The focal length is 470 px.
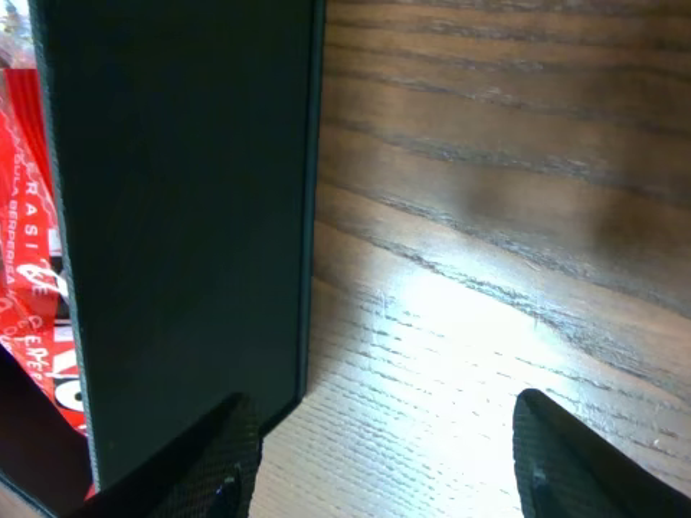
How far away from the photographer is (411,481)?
16.7cm

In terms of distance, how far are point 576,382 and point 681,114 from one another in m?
0.07

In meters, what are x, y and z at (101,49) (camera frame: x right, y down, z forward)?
(-0.044, -0.038, 0.087)

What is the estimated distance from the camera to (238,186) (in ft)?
0.41

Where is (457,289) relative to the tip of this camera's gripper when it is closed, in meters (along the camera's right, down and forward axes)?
(0.027, -0.025, 0.044)

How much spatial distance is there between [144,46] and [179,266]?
4.8 centimetres

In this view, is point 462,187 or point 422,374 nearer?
point 462,187

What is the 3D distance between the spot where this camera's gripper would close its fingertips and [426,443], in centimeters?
7.4

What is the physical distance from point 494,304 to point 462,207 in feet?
0.10

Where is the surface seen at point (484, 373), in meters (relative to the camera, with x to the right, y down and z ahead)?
(0.043, 0.035, 0.141)

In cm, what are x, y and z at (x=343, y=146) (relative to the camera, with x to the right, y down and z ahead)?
(0.0, -3.5, 14.6)

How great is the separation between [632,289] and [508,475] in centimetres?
7.3

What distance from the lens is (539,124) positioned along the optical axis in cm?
11.5

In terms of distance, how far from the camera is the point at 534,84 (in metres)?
0.11

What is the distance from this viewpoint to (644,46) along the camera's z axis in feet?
0.33

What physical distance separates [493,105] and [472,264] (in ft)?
0.14

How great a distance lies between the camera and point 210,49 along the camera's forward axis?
107mm

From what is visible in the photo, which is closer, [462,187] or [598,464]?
[598,464]

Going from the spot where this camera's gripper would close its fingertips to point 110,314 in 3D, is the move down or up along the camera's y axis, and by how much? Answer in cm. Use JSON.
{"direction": "up", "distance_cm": 2.3}

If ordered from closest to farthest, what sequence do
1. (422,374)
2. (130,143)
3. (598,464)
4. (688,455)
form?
(598,464) → (130,143) → (688,455) → (422,374)

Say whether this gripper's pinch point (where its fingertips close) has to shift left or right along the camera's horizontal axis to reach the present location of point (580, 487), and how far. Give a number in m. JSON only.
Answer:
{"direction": "right", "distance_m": 0.026}

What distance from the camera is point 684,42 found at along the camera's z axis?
0.10 m

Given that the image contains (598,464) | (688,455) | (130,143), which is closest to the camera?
(598,464)

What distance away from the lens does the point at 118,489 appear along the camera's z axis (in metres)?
0.06

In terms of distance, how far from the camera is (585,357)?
0.12 m

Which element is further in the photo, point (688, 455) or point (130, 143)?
point (688, 455)

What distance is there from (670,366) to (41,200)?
0.16 m
